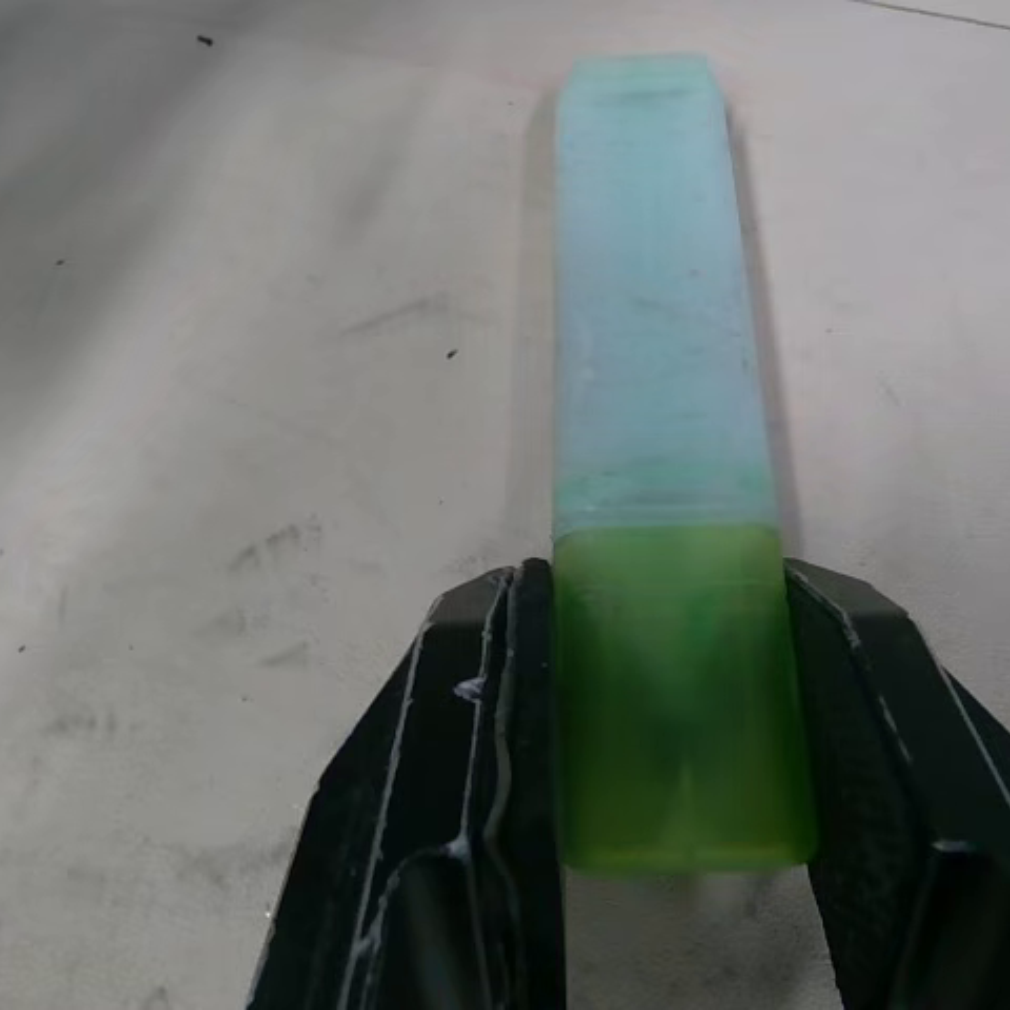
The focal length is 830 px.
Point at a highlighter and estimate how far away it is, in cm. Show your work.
Location: (661, 453)
Edges: (556, 466), (770, 463)
Apparent size = √((770 - 556)² + (466 - 463)²) = 214 px
True size ≈ 2.5 cm
Depth = focal length · true size / apparent size = 830 · 2.5 / 214 = 9.7 cm
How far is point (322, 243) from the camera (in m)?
0.138
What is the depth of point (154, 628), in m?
0.108
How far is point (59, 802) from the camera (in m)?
0.098
